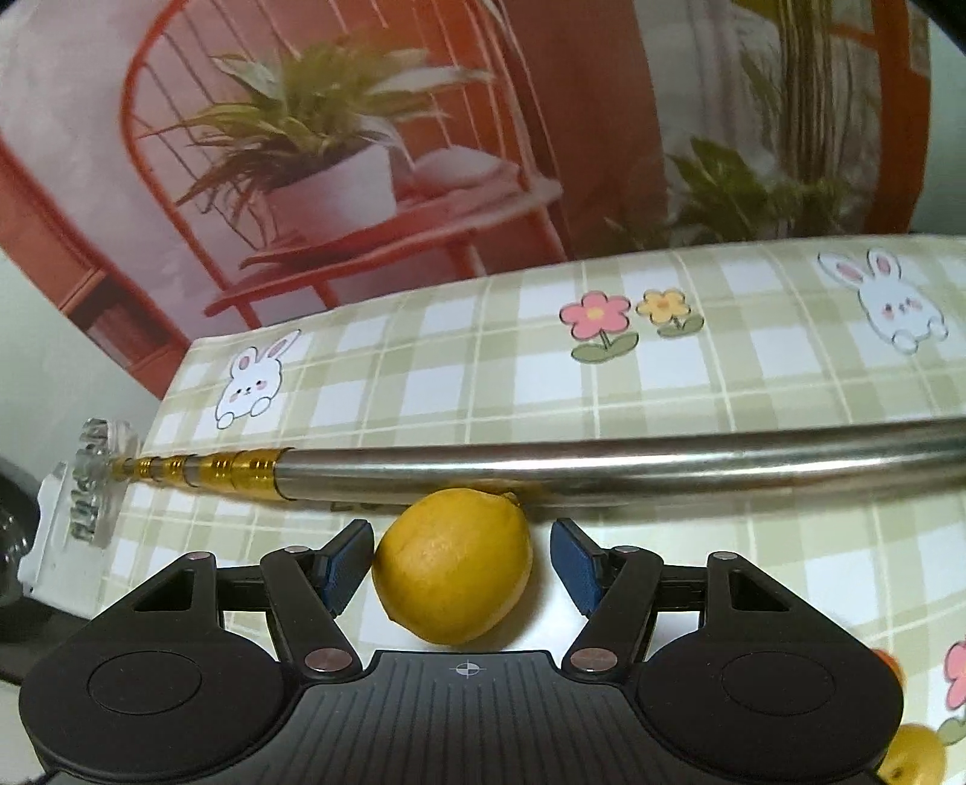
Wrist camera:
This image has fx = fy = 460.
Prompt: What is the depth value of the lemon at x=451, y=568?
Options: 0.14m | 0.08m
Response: 0.14m

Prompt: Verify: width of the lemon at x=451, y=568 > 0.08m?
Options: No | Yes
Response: No

